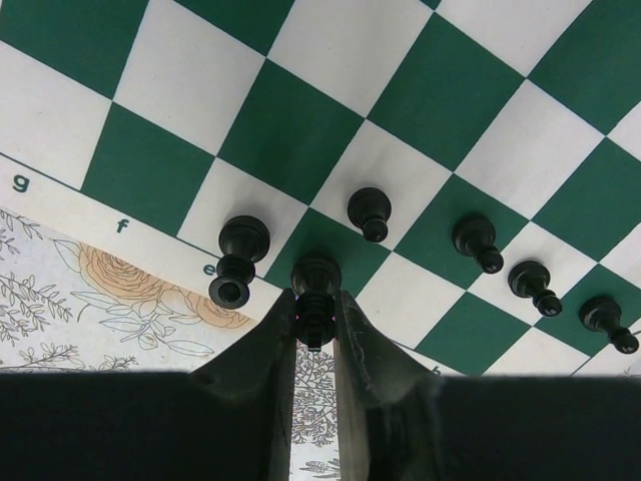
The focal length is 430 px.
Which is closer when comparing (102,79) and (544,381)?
(544,381)

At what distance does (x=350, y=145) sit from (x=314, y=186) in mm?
19

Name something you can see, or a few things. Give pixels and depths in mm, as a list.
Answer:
- board (451, 91): 140 mm

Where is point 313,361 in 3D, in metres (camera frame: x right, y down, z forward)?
(-0.003, 0.055, 0.197)

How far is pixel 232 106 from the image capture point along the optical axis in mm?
142

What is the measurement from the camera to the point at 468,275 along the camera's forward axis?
17.4 cm

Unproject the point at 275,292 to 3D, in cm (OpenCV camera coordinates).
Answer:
(-1.8, 2.1, 17.7)

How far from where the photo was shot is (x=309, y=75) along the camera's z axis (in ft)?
0.452

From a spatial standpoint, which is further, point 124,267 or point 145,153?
point 124,267

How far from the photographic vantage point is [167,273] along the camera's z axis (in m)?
0.172

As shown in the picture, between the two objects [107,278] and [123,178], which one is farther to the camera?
[107,278]

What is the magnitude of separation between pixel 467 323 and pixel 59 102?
0.175m

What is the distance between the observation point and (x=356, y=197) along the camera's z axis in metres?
0.155

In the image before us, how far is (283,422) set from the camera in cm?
8.0

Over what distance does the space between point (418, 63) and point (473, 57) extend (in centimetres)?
1.7

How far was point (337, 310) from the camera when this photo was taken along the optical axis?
0.398 feet

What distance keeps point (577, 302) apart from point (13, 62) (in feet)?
0.738

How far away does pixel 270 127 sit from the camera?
145mm
